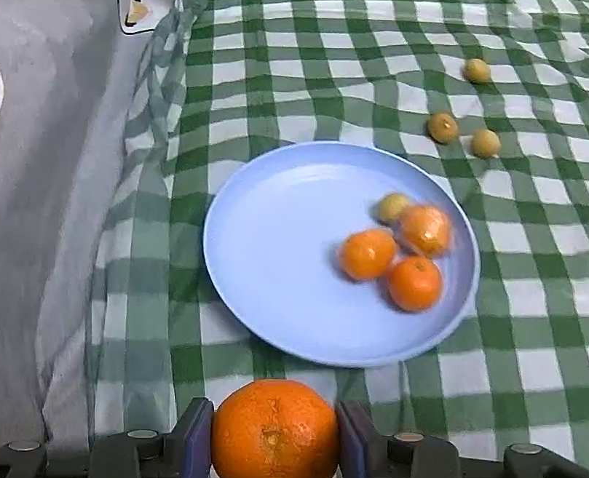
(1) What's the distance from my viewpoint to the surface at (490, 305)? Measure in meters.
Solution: 0.380
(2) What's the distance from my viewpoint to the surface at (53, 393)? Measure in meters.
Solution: 0.302
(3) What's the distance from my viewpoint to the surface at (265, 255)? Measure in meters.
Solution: 0.390
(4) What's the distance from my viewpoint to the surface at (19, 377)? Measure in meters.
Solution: 0.283
